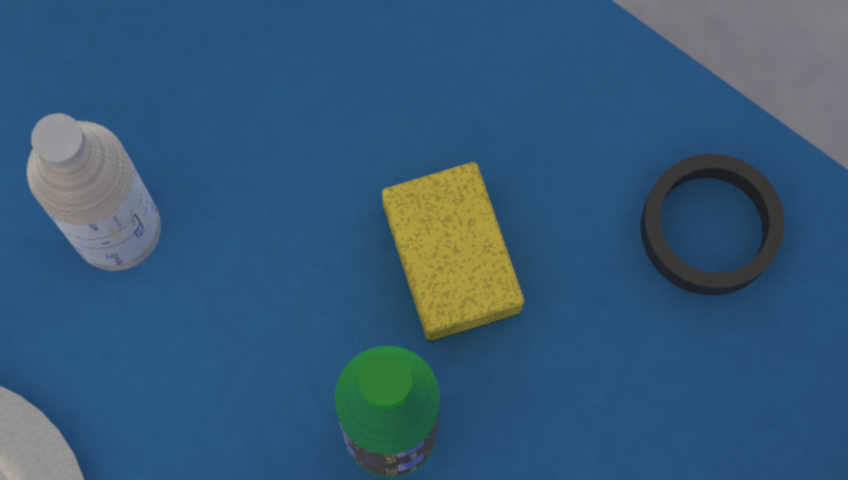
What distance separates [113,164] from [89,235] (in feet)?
0.224

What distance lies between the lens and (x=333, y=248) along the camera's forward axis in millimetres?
1130

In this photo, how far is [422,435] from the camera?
37.60 inches

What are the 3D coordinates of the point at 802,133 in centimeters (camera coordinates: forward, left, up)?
(151.2, -35.7, 10.1)

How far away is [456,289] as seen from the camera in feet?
3.560

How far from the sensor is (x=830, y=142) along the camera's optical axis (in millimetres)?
1488

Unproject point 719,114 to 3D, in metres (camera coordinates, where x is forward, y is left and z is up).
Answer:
(1.158, -0.214, 0.091)

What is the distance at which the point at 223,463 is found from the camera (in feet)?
3.573

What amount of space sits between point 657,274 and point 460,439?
18.1 centimetres

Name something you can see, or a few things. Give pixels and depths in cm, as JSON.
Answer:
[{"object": "sponge", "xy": [452, 252], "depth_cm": 109.2}]

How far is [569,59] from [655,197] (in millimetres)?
127

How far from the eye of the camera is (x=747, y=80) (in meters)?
1.499

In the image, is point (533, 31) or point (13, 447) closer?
point (13, 447)

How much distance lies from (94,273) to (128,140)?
0.329 feet

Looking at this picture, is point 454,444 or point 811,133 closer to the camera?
point 454,444

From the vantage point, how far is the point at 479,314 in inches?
42.55

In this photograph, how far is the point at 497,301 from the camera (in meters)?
1.083
